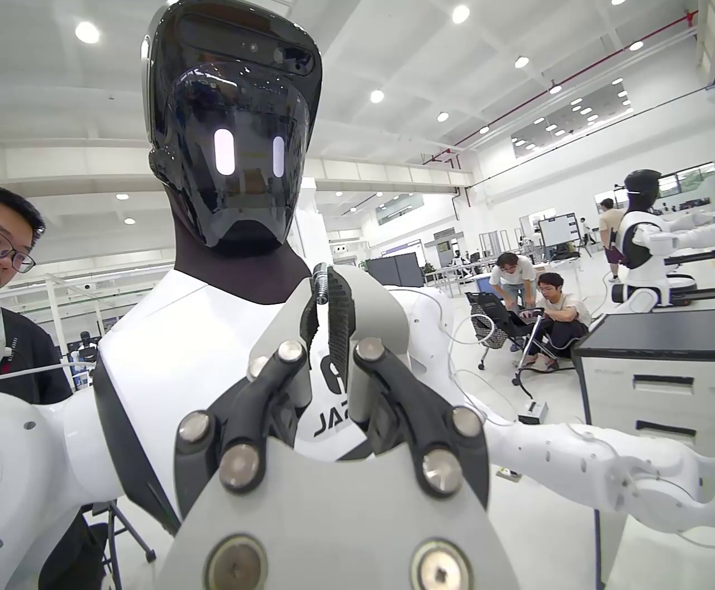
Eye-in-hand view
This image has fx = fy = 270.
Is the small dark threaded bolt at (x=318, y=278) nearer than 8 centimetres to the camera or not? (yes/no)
no

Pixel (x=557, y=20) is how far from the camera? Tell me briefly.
353.9 centimetres or so.

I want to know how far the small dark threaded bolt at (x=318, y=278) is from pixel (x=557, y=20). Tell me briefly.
Around 622.5 centimetres.

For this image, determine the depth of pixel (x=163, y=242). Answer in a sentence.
I'd say 533.7 centimetres.

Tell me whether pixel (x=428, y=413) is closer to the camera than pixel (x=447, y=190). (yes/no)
yes

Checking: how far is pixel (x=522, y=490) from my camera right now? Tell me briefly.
122.6 centimetres.

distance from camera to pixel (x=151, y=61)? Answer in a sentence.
Its depth is about 18.8 centimetres.

